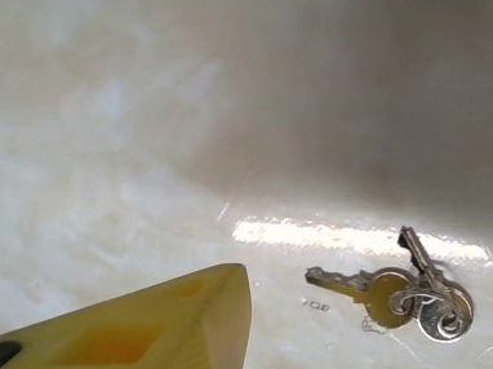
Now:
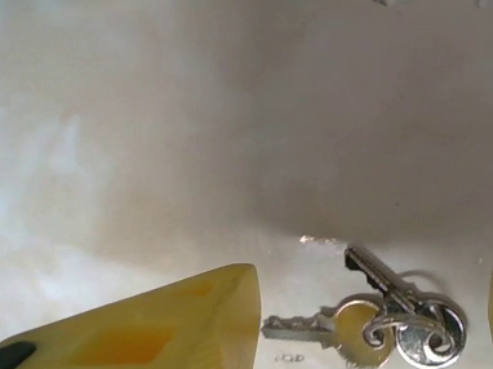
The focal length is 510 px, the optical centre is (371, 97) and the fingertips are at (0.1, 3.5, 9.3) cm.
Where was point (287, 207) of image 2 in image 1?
[366, 183]
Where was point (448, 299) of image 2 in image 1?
[464, 290]
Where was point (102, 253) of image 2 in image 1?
[190, 173]
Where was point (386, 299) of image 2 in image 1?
[420, 277]
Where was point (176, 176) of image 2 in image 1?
[284, 132]
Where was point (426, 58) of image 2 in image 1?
out of view
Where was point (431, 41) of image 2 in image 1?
out of view
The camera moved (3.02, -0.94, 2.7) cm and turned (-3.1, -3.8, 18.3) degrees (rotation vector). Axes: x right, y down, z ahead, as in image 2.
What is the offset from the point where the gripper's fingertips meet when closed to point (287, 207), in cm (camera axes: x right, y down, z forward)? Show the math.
Same point in image 1: (366, 183)
Lens distortion: small
With the camera's turn undone = (366, 183) rotated by (3.1, 3.8, -18.3) degrees = (422, 147)
Shift in x = 422 - 287 = 135 px
Pixels from centre = 422 - 371 = 51 px
Depth = (focal length × move right - pixels from centre × move ahead) / shift = (510 × 3.02 - 51 × 2.7) / 135 = (1540.2 - 137.7) / 135 = 1402.5 / 135 = 10.4 cm
Right of the camera = (x - centre x) × depth / focal length = (287 - 371) × 10.4 / 510 = -1.7 cm
Down from the camera = (y - centre y) × depth / focal length = (207 - 97) × 10.4 / 510 = 2.2 cm
Offset = (right, down, depth) - fingertips = (-1.7, 2.2, 10.4) - (0.1, 3.5, 9.3) = (-1.8, -1.3, 1.1) cm
Between the fingers? no
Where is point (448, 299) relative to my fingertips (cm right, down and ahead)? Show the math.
Same point in image 1: (464, 290)
Lens distortion: small
With the camera's turn undone = (464, 290) rotated by (3.1, 3.8, -18.3) degrees = (549, 219)
Shift in x = 549 - 448 = 101 px
Pixels from centre = 549 - 371 = 178 px
Depth = (focal length × move right - pixels from centre × move ahead) / shift = (510 × 3.02 - 178 × 2.7) / 101 = (1540.2 - 480.6) / 101 = 1059.6 / 101 = 10.5 cm
Right of the camera = (x - centre x) × depth / focal length = (448 - 371) × 10.5 / 510 = 1.6 cm
Down from the camera = (y - centre y) × depth / focal length = (299 - 97) × 10.5 / 510 = 4.2 cm
Offset = (right, down, depth) - fingertips = (1.6, 4.2, 10.5) - (0.1, 3.5, 9.3) = (1.5, 0.7, 1.2) cm
Between the fingers? maybe
